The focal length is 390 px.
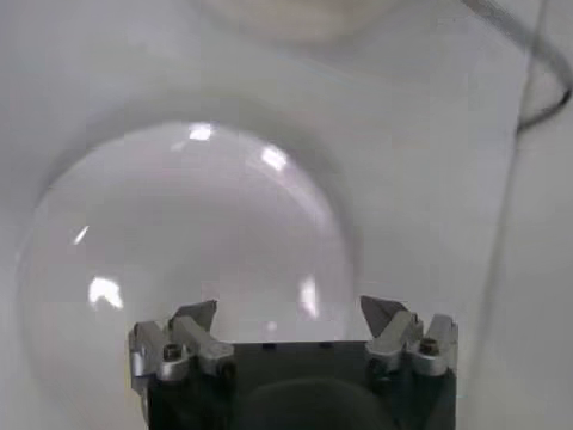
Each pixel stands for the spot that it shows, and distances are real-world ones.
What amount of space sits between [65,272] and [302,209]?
23.6cm

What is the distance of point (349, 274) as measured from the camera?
41.5cm

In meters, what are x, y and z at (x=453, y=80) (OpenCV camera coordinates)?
(0.193, -0.155, 0.460)

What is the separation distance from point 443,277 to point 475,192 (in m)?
0.106

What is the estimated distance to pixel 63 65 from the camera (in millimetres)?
386

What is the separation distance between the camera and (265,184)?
0.398 m

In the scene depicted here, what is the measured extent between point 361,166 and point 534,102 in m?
0.236

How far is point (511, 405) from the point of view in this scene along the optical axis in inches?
17.74

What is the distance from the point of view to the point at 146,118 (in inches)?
15.66

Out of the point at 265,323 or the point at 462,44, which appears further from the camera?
the point at 462,44

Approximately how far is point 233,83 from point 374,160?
17.3 centimetres

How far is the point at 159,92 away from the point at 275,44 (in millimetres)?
133

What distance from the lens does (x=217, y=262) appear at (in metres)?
0.398

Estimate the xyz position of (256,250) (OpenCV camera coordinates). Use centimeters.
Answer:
(-3.1, 3.6, 40.4)

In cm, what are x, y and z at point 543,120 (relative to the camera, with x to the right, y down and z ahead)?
(31.1, -11.4, 47.9)

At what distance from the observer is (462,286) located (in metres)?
0.448

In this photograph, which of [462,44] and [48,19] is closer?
[48,19]

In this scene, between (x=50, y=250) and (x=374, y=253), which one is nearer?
(x=50, y=250)

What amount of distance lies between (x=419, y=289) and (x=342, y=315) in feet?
0.320

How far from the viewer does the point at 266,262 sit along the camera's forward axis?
1.329 feet

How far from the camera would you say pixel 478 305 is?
1.477 feet
